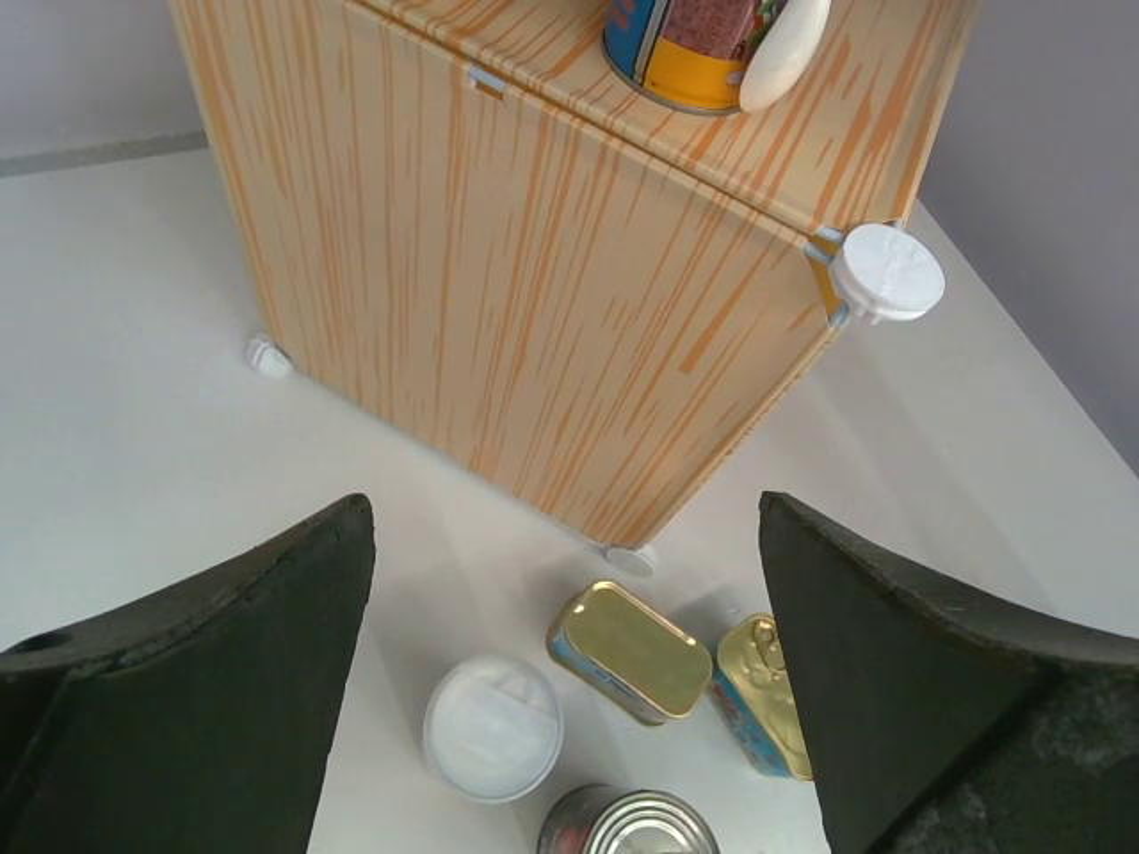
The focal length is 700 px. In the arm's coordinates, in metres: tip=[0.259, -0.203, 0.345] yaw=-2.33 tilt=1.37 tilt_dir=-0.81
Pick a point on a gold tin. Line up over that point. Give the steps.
Gold tin: pixel (607, 639)
Going straight down, the gripper lands at: (472, 673)
Offset right in the image ≈ 0.087 m
Offset up in the image ≈ 0.033 m
Image right, in the arm's axes = (cos(yaw), sin(yaw)) = (cos(-2.33), sin(-2.33)) = (-0.688, -0.725)
Image up, in the arm's axes = (-sin(yaw), cos(yaw)) = (0.725, -0.688)
Move = offset right × image right + offset up × image up = 0.087 × (-0.688, -0.725) + 0.033 × (0.725, -0.688) = (-0.036, -0.086) m
Goal = tip + move = (0.259, -0.203) + (-0.036, -0.086) = (0.223, -0.289) m
Length of the move = √((-0.036)² + (-0.086)²) = 0.093 m
Lined up to begin with (within 0.02 m)? 0.093 ≥ 0.02, so no
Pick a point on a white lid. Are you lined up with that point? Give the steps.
White lid: pixel (492, 728)
Going straight down, the gripper lands at: (472, 673)
Offset right in the image ≈ 0.010 m
Offset up in the image ≈ -0.025 m
Image right, in the arm's axes = (cos(yaw), sin(yaw)) = (cos(-2.33), sin(-2.33)) = (-0.688, -0.725)
Image up, in the arm's axes = (-sin(yaw), cos(yaw)) = (0.725, -0.688)
Move = offset right × image right + offset up × image up = 0.010 × (-0.688, -0.725) + (-0.025) × (0.725, -0.688) = (-0.025, 0.010) m
Goal = tip + move = (0.259, -0.203) + (-0.025, 0.010) = (0.234, -0.193) m
Length of the move = √((-0.025)² + 0.010²) = 0.027 m
Lined up (within 0.02 m)? 0.027 ≥ 0.02, so no
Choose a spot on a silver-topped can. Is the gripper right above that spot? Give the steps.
Silver-topped can: pixel (598, 819)
Going straight down, the gripper lands at: (472, 673)
Offset right in the image ≈ 0.065 m
Offset up in the image ≈ -0.064 m
Image right, in the arm's axes = (cos(yaw), sin(yaw)) = (cos(-2.33), sin(-2.33)) = (-0.688, -0.725)
Image up, in the arm's axes = (-sin(yaw), cos(yaw)) = (0.725, -0.688)
Move = offset right × image right + offset up × image up = 0.065 × (-0.688, -0.725) + (-0.064) × (0.725, -0.688) = (-0.091, -0.003) m
Goal = tip + move = (0.259, -0.203) + (-0.091, -0.003) = (0.168, -0.206) m
Length of the move = √((-0.091)² + (-0.003)²) = 0.091 m
Lined up (within 0.02 m)? 0.091 ≥ 0.02, so no
